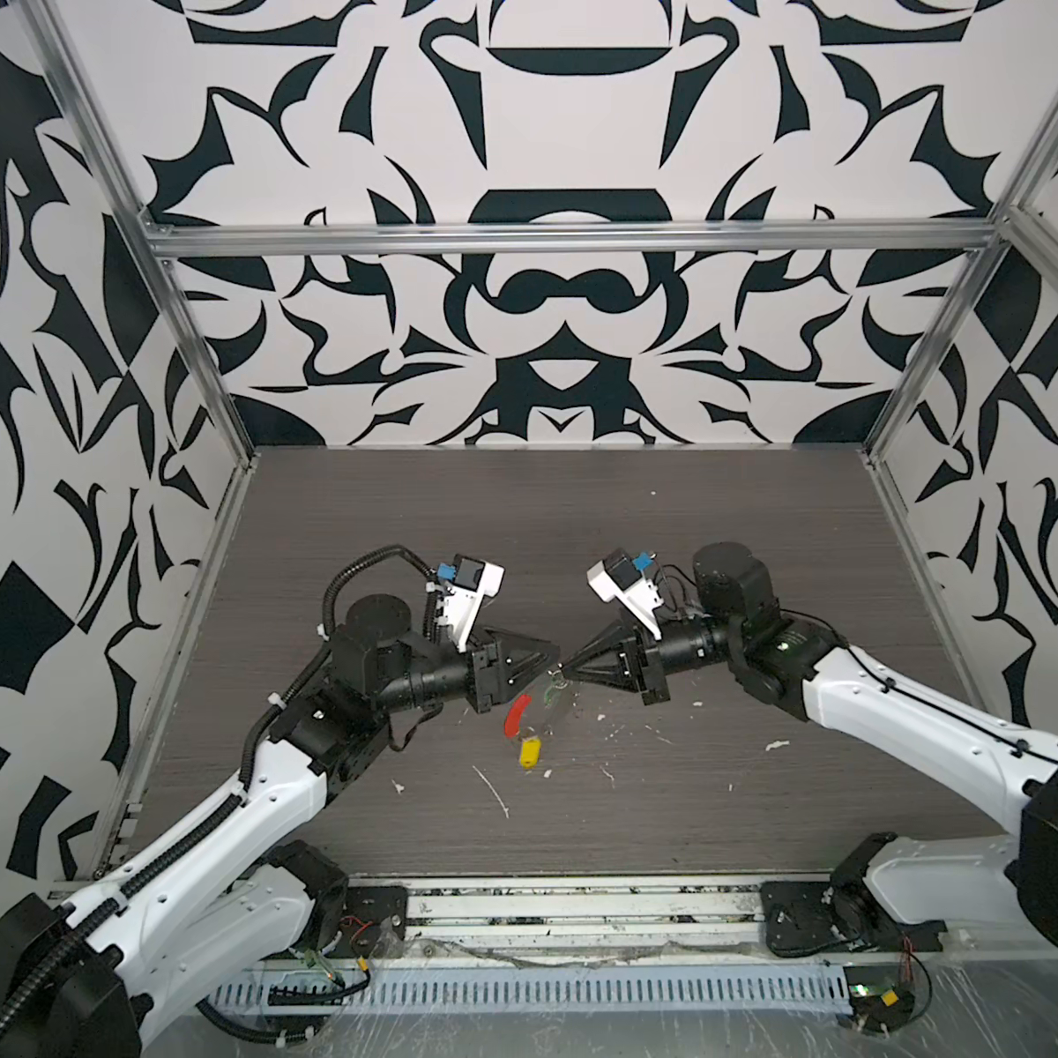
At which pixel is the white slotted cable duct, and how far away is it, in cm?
(381, 991), 71.2 cm
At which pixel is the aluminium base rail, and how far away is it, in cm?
(441, 912), 76.6 cm
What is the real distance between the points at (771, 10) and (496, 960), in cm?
110.7
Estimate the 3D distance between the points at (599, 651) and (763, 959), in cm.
39.6
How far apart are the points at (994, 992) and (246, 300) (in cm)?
130.4
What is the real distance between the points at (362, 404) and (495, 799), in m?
0.708
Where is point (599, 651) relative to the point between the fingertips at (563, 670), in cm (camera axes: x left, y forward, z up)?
-3.6, -2.1, 2.5
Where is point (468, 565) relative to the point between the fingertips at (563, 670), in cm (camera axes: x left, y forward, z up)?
9.5, -4.9, 11.4
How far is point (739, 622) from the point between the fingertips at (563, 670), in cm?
18.9
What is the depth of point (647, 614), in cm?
67.9
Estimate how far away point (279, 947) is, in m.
0.619
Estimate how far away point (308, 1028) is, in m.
0.684
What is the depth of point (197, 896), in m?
0.468
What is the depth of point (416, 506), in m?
1.192
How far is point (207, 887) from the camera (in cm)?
47.3
